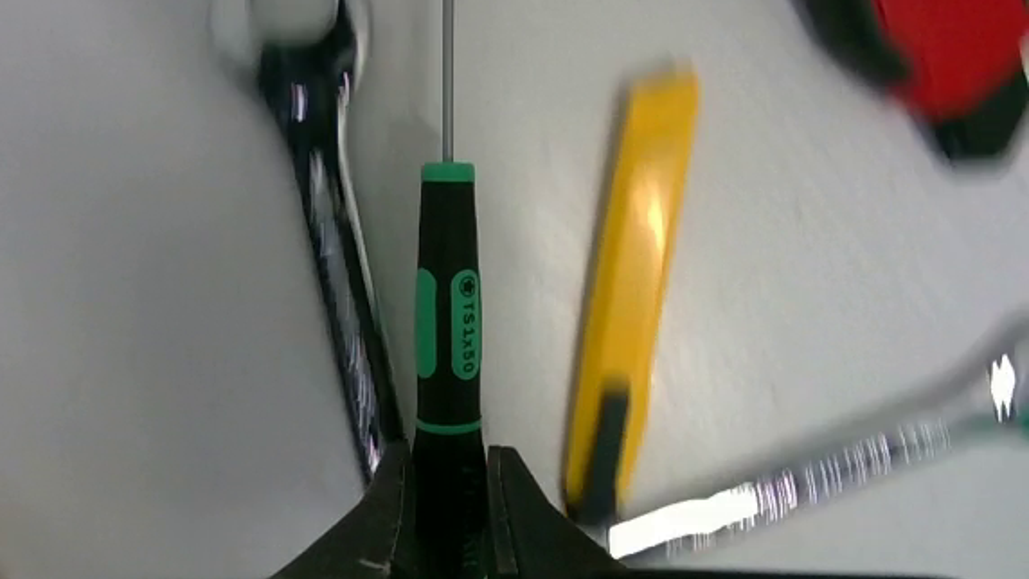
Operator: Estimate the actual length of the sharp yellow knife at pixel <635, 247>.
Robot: 0.098 meters.
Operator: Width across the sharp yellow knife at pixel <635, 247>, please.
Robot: 0.014 meters.
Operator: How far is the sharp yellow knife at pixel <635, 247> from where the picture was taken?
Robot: 0.143 meters.
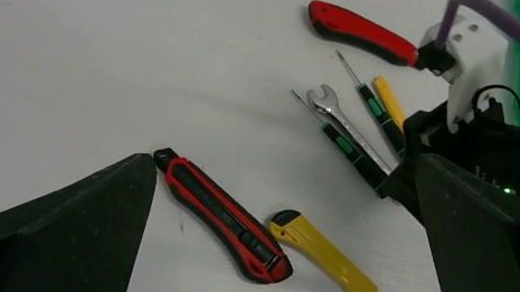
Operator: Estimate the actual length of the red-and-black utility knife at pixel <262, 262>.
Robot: 0.152 meters.
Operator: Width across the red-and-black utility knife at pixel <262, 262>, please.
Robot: 0.032 meters.
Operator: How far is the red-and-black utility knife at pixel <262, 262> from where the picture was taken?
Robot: 0.372 meters.
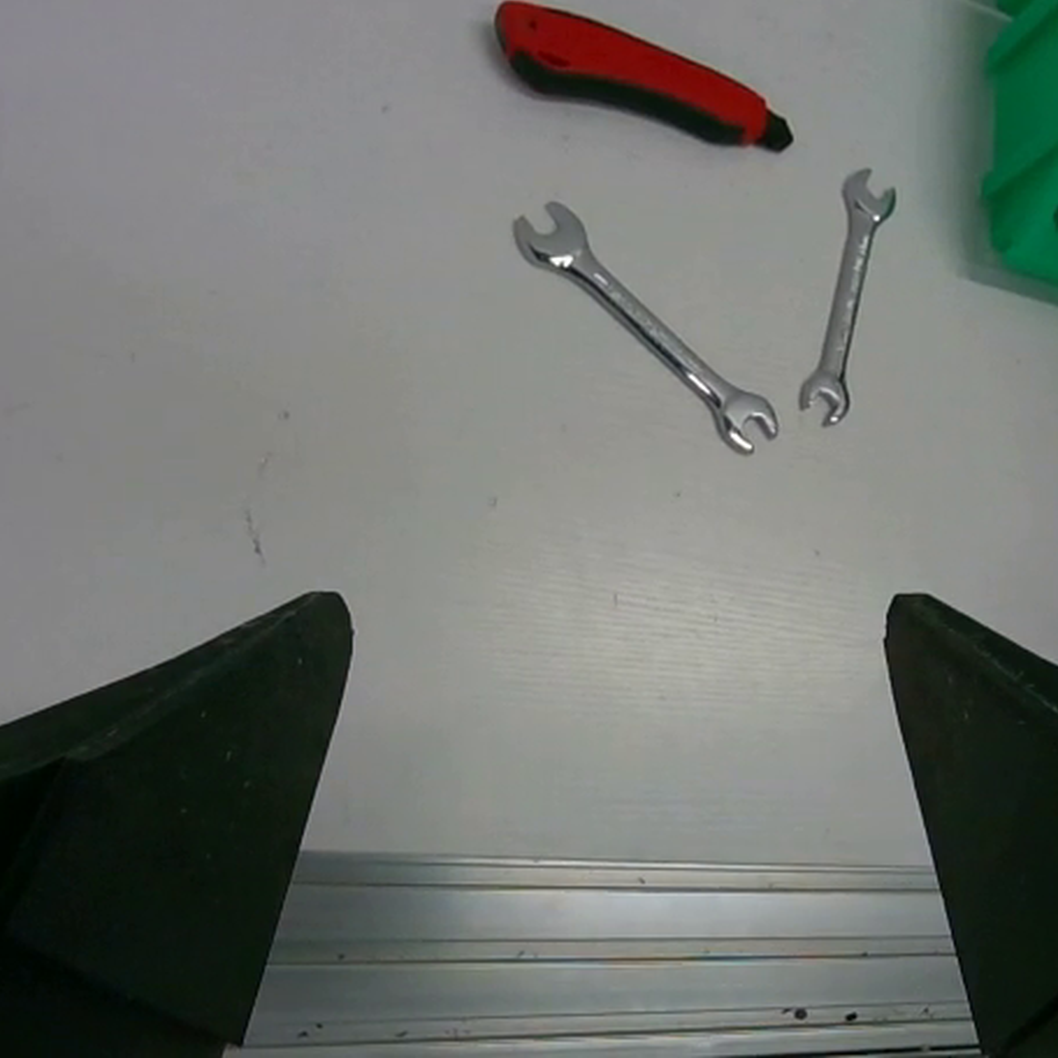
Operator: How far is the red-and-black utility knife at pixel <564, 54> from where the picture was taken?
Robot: 0.419 meters.
